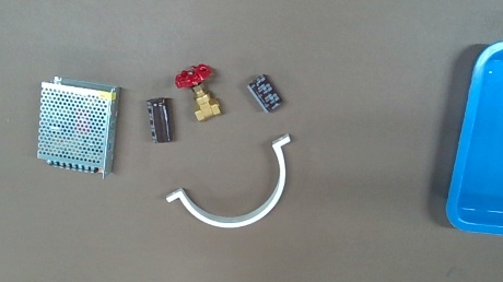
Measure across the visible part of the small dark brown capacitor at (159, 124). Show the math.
True span ≈ 6.3 cm
Opposite edges: (158, 97), (161, 142)
Span in the image = √((161 − 158)² + (142 − 97)²) = 45 px
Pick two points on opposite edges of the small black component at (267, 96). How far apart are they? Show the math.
True span ≈ 5.0 cm
Opposite edges: (255, 79), (276, 108)
Span in the image = √((276 − 255)² + (108 − 79)²) = 36 px
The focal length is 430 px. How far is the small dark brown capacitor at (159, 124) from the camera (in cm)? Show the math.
Depth = focal length × true span ÷ span in the image = 430 × 6.3 ÷ 45 = 60.2 cm
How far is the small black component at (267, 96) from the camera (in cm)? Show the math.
Depth = focal length × true span ÷ span in the image = 430 × 5.0 ÷ 36 = 59.7 cm
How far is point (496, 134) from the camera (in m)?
0.597
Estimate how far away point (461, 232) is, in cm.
63.0
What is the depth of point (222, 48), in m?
0.596
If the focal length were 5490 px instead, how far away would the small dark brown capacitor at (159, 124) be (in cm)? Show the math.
Depth = focal length × true span ÷ span in the image = 5490 × 6.3 ÷ 45 = 768.6 cm
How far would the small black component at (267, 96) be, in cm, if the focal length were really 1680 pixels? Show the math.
Depth = focal length × true span ÷ span in the image = 1680 × 5.0 ÷ 36 = 233.3 cm
